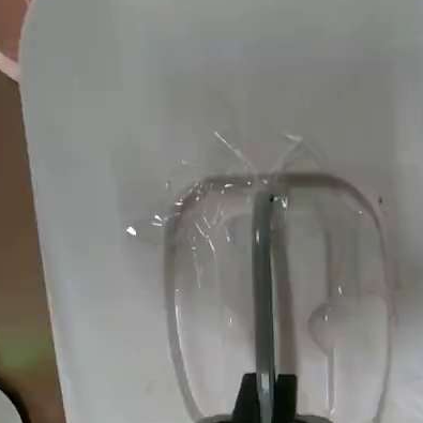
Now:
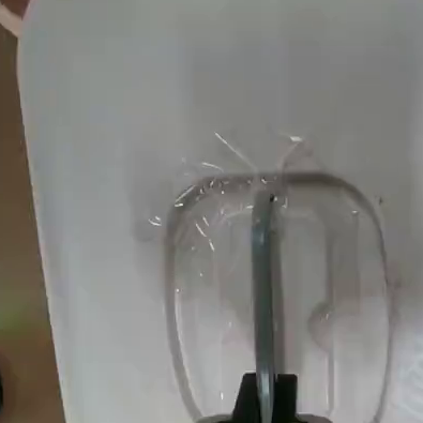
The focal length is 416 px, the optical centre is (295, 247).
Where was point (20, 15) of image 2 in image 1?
[16, 57]
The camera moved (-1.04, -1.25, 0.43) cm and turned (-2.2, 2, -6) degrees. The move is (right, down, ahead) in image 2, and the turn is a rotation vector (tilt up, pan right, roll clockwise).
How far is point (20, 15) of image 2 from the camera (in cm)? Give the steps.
Match in image 1: (16, 57)
Lens distortion: small
Without the rotation = (16, 57) rotated by (2.2, -2, 6) degrees = (12, 2)
Shift in y = 2 - 15 = -13 px
Pixels from centre = 2 - 247 = -245 px
Depth = (focal length · move down - pixels from centre · move ahead) / shift = (416 · (-1.25) - (-245) · 0.43) / (-13) = (-520 - (-105.35)) / (-13) = -414.65 / (-13) = 31.9 cm
